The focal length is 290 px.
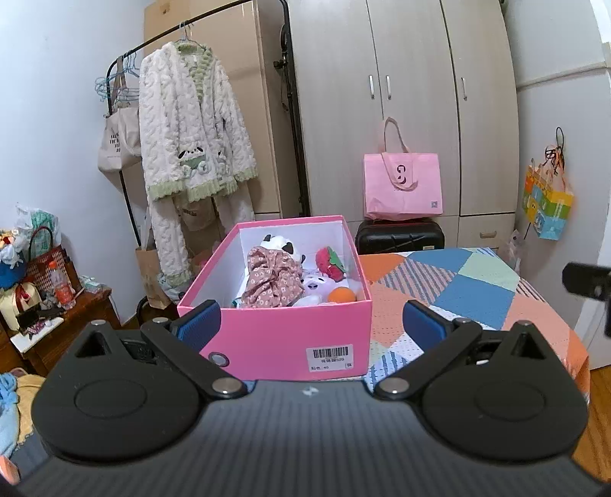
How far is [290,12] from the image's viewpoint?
941mm

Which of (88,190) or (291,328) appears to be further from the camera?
(88,190)

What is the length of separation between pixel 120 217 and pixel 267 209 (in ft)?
2.619

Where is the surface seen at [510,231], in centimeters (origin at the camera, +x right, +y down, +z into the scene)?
(101.9, -2.3, 118.0)

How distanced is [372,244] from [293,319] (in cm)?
83.9

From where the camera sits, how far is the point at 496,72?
36.13 inches

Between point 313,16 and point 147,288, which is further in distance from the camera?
point 147,288

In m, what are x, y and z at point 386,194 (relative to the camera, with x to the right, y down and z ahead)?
(0.299, -0.162, 1.068)

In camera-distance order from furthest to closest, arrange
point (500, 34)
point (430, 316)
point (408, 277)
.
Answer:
1. point (500, 34)
2. point (408, 277)
3. point (430, 316)

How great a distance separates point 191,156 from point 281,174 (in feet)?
1.704

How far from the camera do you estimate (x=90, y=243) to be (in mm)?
1076

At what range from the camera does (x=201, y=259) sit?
1233mm

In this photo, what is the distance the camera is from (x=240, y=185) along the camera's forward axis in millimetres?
1280

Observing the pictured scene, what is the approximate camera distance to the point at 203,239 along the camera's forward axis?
1465 mm

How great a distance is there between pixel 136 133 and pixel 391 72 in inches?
44.37

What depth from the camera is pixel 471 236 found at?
121.5cm

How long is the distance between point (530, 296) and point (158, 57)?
1.221m

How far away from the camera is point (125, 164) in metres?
1.096

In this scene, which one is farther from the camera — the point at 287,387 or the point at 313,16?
the point at 313,16

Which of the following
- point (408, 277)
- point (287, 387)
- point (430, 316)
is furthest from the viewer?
point (408, 277)

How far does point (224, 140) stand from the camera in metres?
1.136

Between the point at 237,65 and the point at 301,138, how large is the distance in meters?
0.504

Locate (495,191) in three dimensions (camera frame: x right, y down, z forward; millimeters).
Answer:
(874, -209, 1122)
